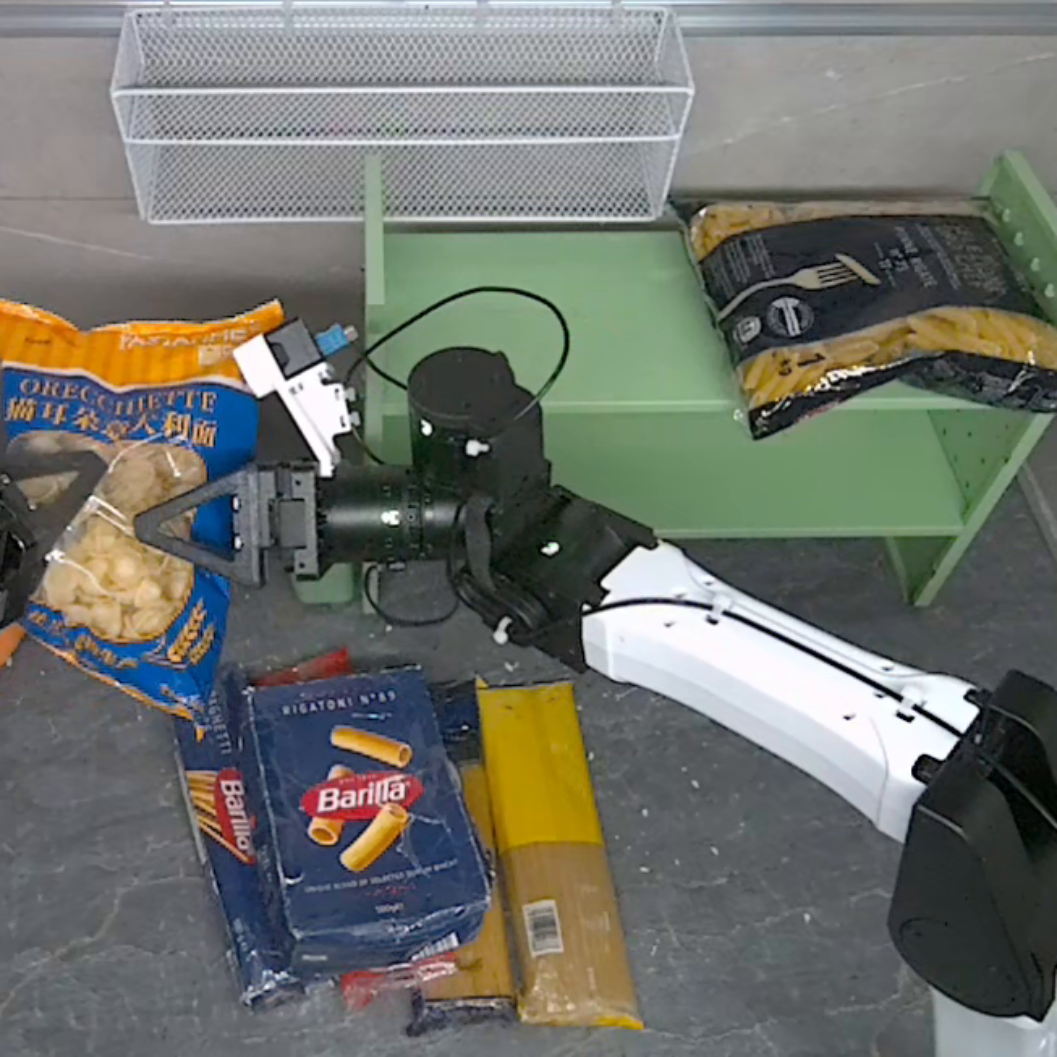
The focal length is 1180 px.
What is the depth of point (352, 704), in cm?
89.2
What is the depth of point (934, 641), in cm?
104.4
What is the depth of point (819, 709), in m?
0.526
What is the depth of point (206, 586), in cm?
68.1
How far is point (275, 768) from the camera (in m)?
0.853
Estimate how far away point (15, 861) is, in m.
0.917
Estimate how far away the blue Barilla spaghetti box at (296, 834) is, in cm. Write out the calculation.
Real size ~ 20.0 cm
Edge pixels: (296, 693), (296, 976)
Size in pixels = 976 - 693 = 283 px
Distance from the camera = focal length * real size / size in pixels = 1180 * 20.0 / 283 = 83.4 cm
